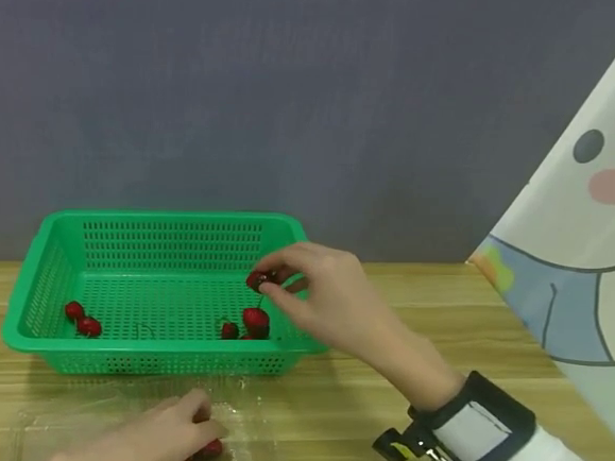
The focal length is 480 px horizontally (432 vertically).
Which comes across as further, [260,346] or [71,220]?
[71,220]

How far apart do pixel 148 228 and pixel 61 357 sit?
9.26 inches

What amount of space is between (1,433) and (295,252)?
36.3cm

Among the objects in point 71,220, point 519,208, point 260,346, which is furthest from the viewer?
point 519,208

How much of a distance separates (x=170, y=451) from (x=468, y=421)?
21.7cm

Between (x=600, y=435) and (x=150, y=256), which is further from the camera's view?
(x=150, y=256)

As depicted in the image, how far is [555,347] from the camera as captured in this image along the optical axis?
0.676 metres

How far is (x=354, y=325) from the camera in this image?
1.247 ft

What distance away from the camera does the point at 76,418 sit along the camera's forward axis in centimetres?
45.1

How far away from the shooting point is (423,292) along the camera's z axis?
0.741 m

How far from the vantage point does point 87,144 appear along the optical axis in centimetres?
54.7

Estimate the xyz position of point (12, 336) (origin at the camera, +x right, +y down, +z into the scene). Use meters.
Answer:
(-0.289, 0.114, 0.416)

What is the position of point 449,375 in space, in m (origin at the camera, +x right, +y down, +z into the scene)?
(0.102, 0.119, 0.378)

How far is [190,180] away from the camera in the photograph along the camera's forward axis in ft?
2.032

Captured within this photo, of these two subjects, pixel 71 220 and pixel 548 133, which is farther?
pixel 548 133

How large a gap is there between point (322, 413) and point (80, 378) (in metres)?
0.275

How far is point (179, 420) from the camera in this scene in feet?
1.228

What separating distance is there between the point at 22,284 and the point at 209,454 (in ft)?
0.936

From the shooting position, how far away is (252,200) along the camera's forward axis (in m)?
0.658

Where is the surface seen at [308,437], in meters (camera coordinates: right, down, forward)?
(0.002, 0.239, 0.496)

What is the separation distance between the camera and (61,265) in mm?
568

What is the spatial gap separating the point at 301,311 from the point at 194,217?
0.296m

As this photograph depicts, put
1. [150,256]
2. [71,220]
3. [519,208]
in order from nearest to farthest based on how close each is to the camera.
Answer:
[71,220] → [150,256] → [519,208]
